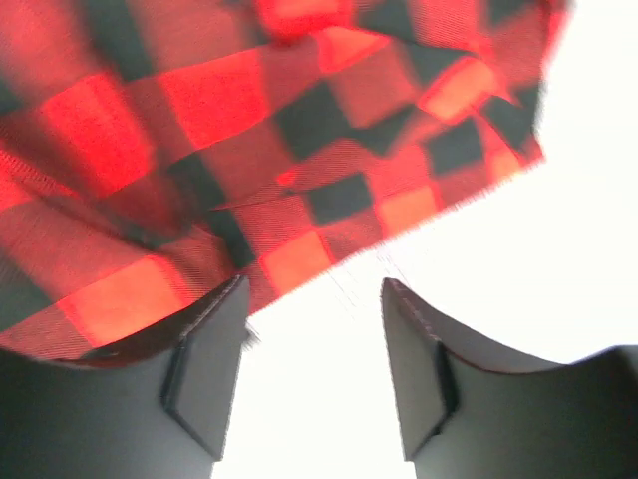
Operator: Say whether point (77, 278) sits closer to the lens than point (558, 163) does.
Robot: yes
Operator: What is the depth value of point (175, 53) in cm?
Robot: 16.0
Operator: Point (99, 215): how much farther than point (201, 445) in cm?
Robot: 7.5
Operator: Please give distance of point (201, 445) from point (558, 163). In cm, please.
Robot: 30.5
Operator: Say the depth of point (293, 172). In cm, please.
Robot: 20.7
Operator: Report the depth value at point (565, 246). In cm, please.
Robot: 32.1
